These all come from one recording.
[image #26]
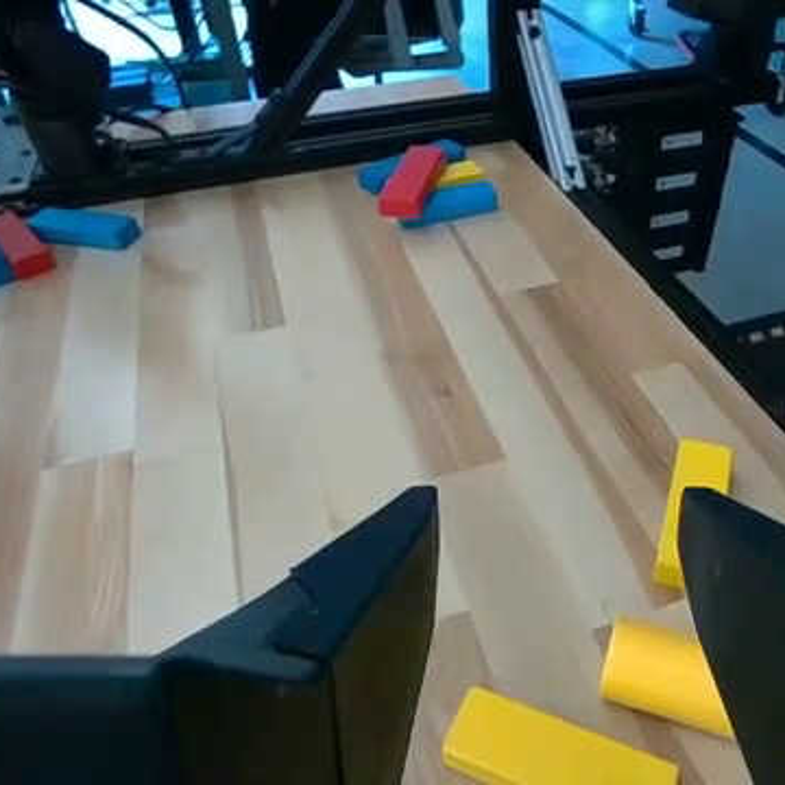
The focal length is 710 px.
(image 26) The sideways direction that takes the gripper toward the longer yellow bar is right.
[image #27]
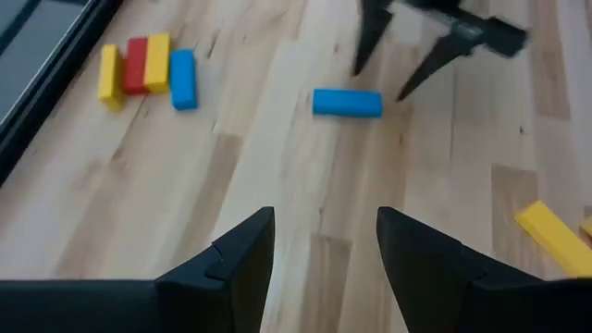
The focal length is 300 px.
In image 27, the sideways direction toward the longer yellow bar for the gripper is left.
